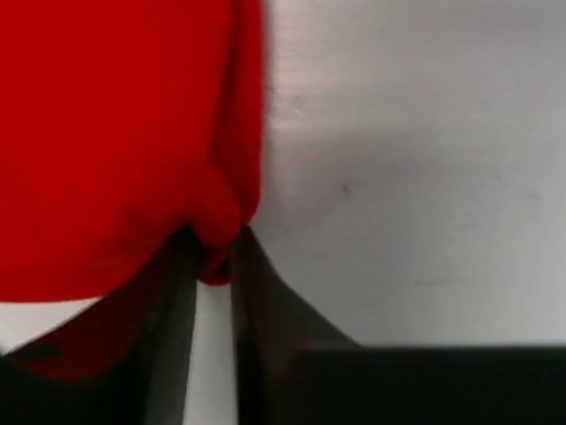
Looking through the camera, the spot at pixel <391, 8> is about 124 mm away.
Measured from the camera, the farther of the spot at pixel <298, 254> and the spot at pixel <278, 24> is the spot at pixel <298, 254>.
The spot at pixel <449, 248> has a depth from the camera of 143 mm.
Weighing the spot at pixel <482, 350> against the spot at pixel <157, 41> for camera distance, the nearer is the spot at pixel <482, 350>.
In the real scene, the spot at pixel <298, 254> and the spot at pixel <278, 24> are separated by 54 mm, point to point.
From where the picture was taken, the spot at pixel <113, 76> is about 133 mm away.
